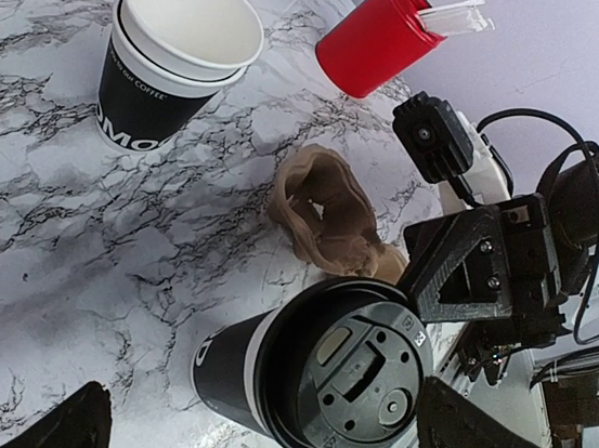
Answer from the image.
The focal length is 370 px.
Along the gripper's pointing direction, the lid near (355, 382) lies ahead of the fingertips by 3.3 cm.
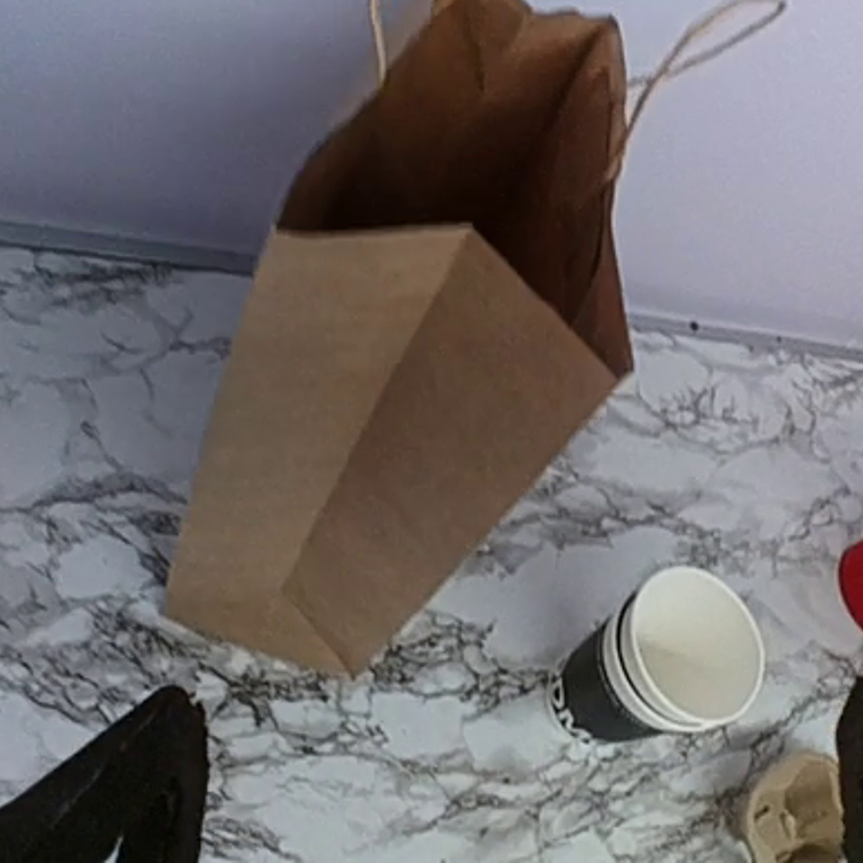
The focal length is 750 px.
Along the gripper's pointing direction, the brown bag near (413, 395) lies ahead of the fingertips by 15.2 cm.
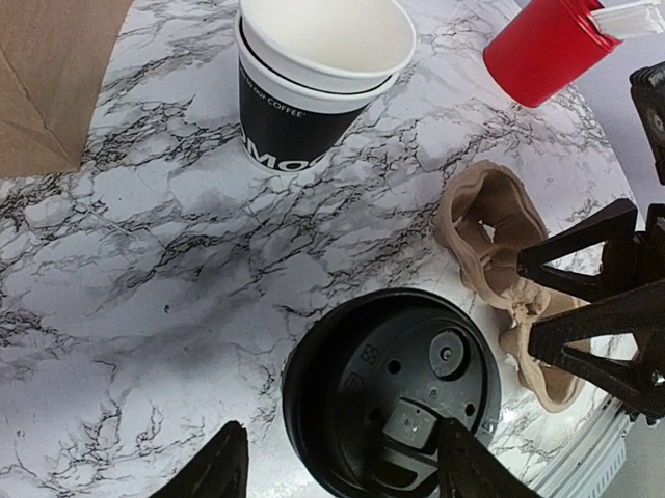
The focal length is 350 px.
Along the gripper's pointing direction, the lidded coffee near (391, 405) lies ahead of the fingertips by 1.4 cm.
